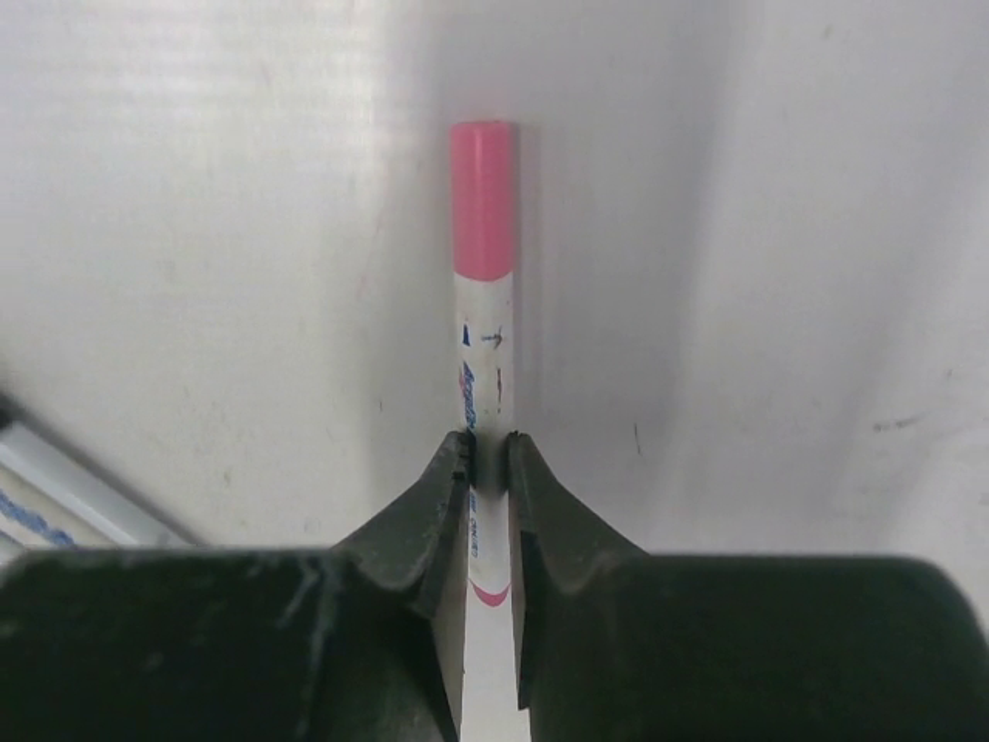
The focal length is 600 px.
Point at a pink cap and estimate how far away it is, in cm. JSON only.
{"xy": [482, 146], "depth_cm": 11.5}
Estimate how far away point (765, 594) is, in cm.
3.4
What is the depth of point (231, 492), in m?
0.158
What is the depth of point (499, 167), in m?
0.118
